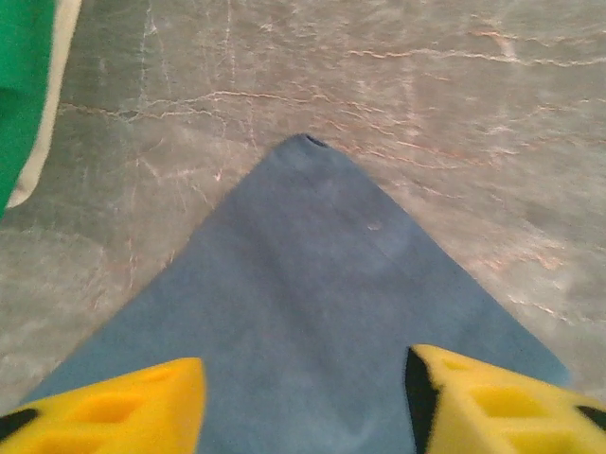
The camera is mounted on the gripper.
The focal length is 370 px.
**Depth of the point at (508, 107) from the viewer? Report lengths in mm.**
It's 161mm away.

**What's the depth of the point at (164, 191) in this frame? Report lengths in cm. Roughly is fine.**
Roughly 16cm.

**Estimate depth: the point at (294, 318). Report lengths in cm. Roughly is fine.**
Somewhere near 16cm.

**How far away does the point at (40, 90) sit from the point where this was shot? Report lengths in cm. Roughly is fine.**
Roughly 13cm.

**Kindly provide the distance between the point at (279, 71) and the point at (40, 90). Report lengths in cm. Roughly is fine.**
approx 9cm

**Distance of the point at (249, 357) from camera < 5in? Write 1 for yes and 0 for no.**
0

